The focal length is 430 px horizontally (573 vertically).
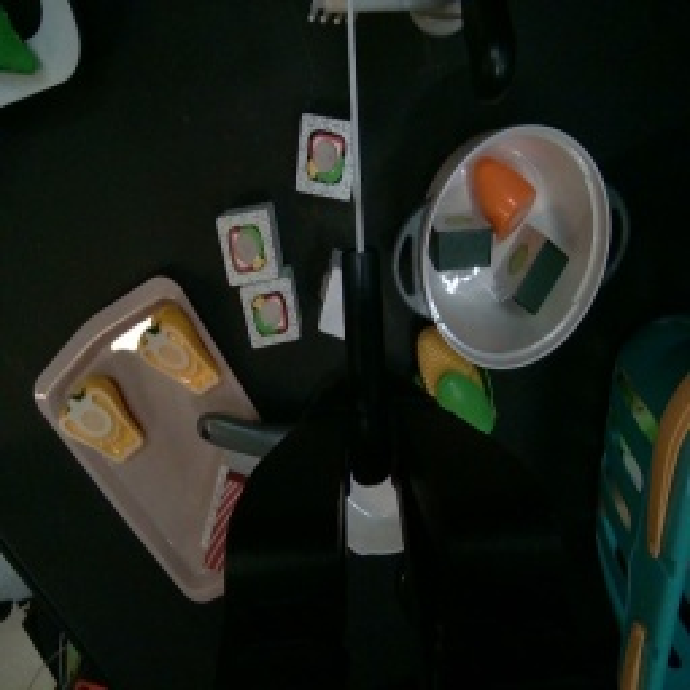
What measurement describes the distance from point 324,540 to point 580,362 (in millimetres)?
336

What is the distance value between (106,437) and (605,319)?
402 millimetres

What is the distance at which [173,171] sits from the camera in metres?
0.29

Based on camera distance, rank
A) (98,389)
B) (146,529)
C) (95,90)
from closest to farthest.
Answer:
(95,90) → (98,389) → (146,529)

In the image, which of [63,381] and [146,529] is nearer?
[63,381]

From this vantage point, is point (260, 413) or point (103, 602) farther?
point (103, 602)

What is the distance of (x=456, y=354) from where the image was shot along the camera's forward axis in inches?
12.14

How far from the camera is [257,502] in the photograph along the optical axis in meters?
0.08

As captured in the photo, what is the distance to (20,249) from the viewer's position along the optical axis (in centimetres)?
30.6

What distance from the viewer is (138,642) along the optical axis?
1.420 feet

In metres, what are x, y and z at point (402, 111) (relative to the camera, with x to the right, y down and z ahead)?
(0.038, -0.116, 0.283)

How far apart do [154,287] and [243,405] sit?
95mm

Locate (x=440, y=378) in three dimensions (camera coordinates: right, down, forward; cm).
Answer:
(6.9, 2.0, 31.0)

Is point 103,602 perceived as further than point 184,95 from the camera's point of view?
Yes

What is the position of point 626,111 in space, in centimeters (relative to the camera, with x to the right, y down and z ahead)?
(19.1, -11.8, 28.6)

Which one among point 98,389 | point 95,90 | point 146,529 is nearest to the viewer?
point 95,90

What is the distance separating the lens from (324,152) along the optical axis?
271 millimetres

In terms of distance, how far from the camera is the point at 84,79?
274 millimetres

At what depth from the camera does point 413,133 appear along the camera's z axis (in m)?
0.29

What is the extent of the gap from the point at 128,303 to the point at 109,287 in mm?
19

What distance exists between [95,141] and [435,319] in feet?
0.81

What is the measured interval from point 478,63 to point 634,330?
27.3 cm

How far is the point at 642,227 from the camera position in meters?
0.31
